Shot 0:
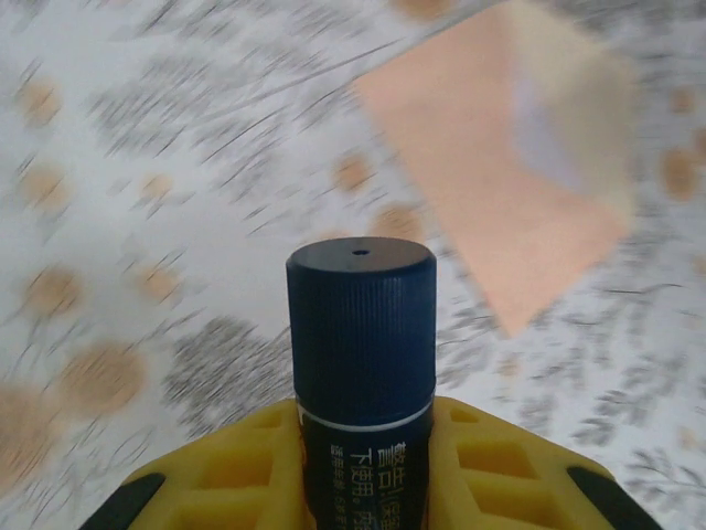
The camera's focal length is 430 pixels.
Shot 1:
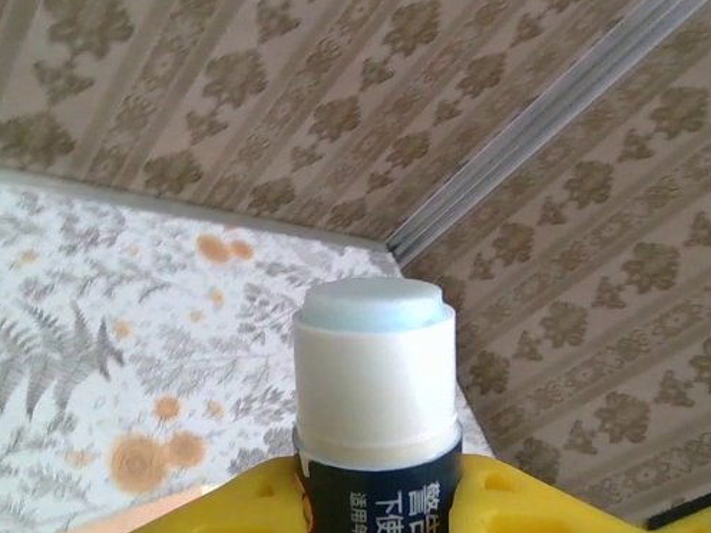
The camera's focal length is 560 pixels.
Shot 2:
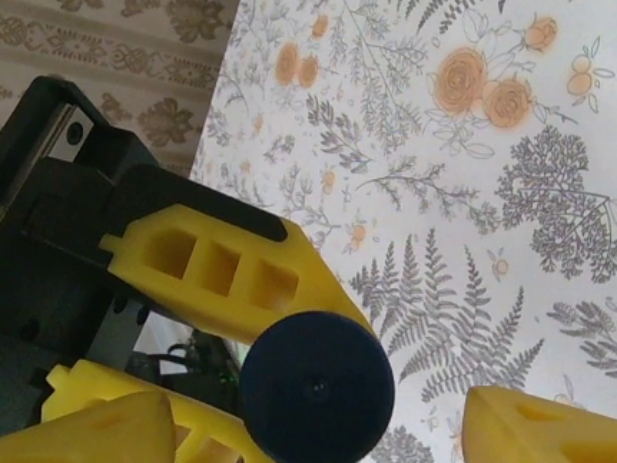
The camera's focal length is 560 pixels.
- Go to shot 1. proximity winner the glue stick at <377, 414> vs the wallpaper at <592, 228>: the glue stick
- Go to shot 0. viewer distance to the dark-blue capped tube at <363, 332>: 62 millimeters
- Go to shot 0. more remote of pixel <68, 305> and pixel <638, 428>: pixel <638, 428>
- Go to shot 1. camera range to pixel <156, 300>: 534 millimeters
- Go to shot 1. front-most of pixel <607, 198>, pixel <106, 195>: pixel <106, 195>
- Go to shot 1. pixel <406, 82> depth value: 660 millimeters
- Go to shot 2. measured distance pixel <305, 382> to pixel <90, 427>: 34 millimeters
